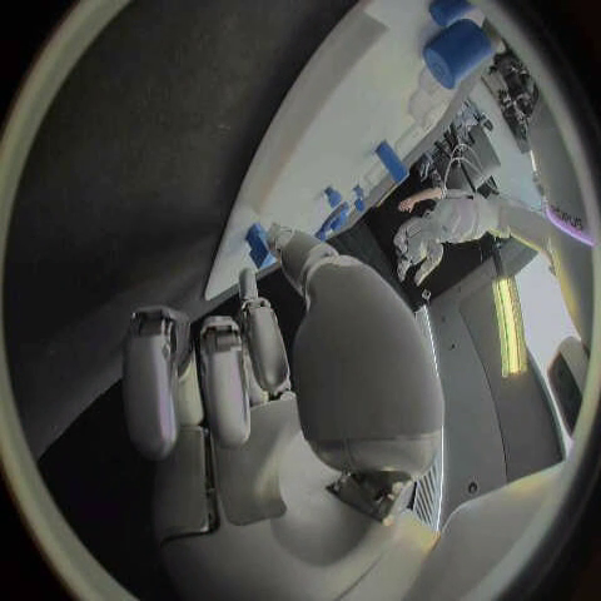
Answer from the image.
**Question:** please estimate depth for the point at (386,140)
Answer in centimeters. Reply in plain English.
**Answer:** It's roughly 12.8 centimetres from the lens.

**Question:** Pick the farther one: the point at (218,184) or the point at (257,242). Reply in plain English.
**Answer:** The point at (257,242) sits farther back.

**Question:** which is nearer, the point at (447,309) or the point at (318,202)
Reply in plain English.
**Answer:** Closer: the point at (318,202)

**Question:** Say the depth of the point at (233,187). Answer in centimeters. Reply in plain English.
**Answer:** I'd say 8.9 centimetres.

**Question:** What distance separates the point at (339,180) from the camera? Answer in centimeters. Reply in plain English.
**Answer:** Depth: 14.4 centimetres.

